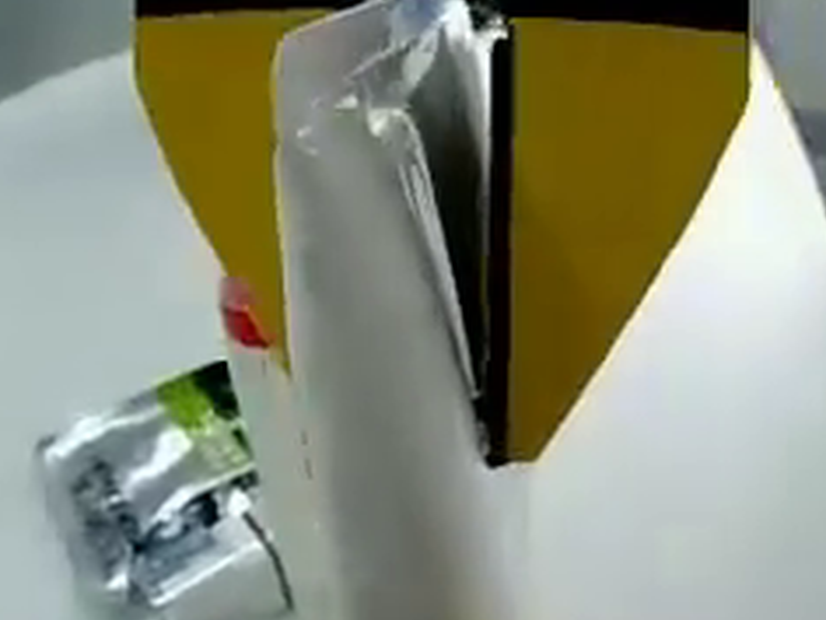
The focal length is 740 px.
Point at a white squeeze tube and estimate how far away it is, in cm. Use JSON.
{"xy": [369, 159], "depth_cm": 5.9}
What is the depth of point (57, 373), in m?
0.352
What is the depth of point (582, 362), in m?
0.070
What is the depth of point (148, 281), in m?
0.426
